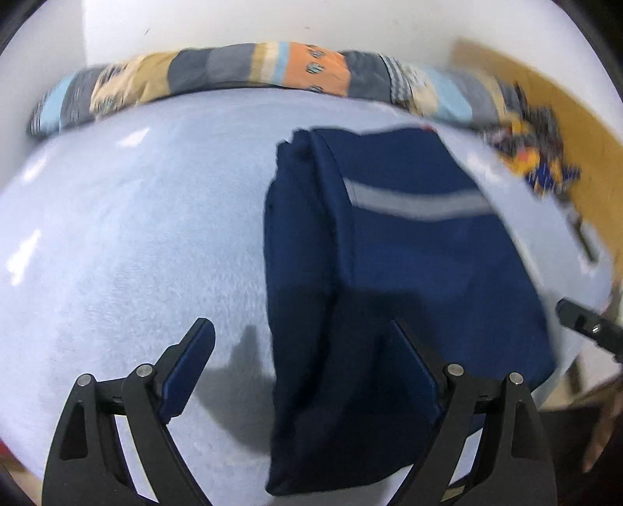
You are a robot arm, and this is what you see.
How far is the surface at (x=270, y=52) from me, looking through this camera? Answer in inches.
17.5 inches.
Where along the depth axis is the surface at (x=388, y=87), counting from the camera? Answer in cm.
48.2 centimetres.
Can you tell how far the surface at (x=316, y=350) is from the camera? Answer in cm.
11.9 centimetres.
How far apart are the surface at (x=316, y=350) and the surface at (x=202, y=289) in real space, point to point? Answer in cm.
11.3 centimetres.
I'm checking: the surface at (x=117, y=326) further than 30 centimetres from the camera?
No.
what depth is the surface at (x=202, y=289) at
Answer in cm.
18.5 centimetres.
